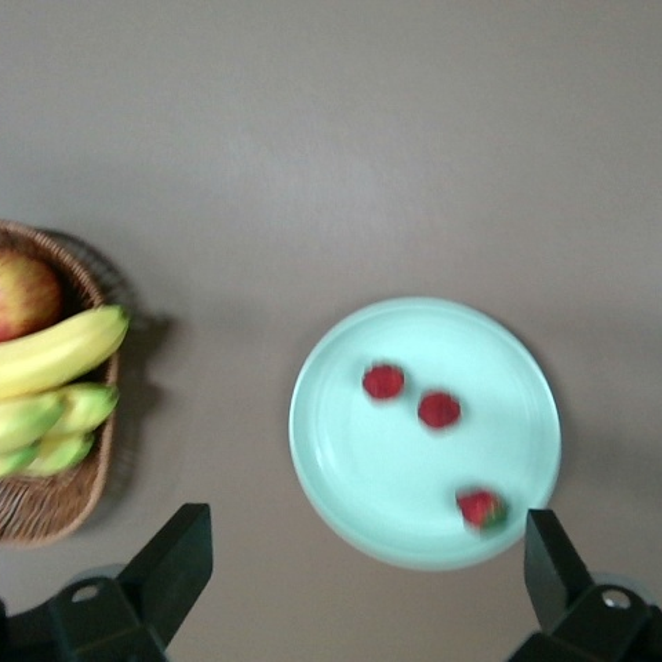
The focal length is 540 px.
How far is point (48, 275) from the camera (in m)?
0.417
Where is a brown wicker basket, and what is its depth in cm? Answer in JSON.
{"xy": [10, 510], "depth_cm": 47.9}
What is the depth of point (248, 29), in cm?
39.3
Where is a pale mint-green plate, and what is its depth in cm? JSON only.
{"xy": [381, 476], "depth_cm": 42.1}
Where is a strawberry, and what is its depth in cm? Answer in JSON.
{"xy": [483, 506], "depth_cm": 38.5}
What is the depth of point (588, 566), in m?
0.406
